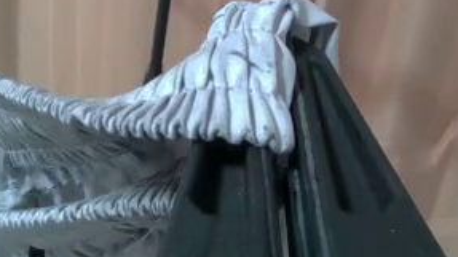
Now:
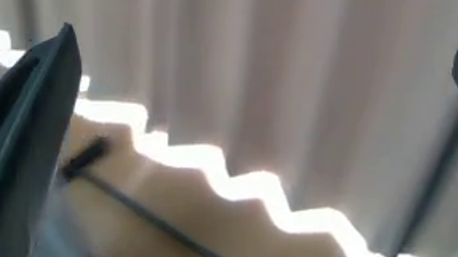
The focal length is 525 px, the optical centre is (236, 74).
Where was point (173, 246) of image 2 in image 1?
out of view
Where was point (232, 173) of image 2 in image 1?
out of view
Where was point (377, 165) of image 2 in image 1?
out of view
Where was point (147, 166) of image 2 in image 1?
out of view
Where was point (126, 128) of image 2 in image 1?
out of view
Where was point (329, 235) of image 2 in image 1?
out of view
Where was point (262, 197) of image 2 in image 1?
out of view
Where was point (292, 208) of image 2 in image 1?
out of view
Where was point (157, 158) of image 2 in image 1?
out of view
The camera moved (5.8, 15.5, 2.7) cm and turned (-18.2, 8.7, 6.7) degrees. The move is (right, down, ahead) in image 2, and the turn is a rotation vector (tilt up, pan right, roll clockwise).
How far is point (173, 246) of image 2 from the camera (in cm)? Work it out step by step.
Match in image 1: out of view, so can't triangulate
Depth by eye ≈ 105.9 cm
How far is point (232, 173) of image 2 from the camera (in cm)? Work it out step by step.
Match in image 1: out of view, so can't triangulate
Depth by eye ≈ 120.2 cm
